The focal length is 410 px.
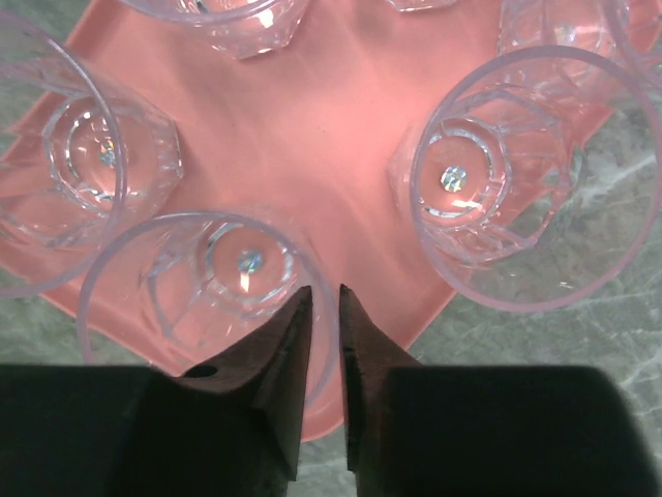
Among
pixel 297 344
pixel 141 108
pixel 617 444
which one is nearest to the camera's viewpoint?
pixel 617 444

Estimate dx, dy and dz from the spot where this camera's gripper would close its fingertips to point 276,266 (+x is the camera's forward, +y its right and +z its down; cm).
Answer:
(6.9, -2.8, -0.8)

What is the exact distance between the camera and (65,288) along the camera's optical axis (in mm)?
215

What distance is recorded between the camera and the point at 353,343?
9.1 centimetres

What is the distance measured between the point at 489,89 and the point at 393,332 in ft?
0.455

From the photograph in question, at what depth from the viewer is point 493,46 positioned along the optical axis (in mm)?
202

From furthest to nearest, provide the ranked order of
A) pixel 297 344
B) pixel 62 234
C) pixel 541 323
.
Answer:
pixel 541 323 → pixel 62 234 → pixel 297 344

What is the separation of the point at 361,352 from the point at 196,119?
0.530 ft

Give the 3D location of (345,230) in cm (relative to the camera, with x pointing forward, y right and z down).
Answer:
(21.8, 0.4, -0.9)

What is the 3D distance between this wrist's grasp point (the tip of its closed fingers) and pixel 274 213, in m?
0.078

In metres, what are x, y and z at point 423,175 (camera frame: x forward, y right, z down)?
(0.213, 0.044, -0.037)

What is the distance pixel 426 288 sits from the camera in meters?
0.228

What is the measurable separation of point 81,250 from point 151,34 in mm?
114

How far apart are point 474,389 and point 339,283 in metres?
0.193

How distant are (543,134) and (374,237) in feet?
0.341

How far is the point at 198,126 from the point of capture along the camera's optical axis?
20.1cm

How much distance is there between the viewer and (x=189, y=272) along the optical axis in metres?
0.214

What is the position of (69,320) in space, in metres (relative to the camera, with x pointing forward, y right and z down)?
(0.222, -0.148, 0.041)

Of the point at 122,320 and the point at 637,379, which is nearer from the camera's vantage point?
the point at 122,320

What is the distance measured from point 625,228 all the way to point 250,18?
0.232 metres

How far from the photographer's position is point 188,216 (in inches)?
8.06

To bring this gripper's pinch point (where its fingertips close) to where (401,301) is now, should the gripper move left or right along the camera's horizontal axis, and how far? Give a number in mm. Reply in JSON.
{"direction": "right", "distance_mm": 41}

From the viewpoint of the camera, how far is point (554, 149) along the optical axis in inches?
8.50

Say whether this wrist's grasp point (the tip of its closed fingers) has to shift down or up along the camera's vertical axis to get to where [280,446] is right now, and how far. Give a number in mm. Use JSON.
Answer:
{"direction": "down", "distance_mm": 20}

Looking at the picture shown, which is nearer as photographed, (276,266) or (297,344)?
(297,344)

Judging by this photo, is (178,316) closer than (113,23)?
No

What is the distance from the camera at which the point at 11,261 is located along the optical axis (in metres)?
0.208
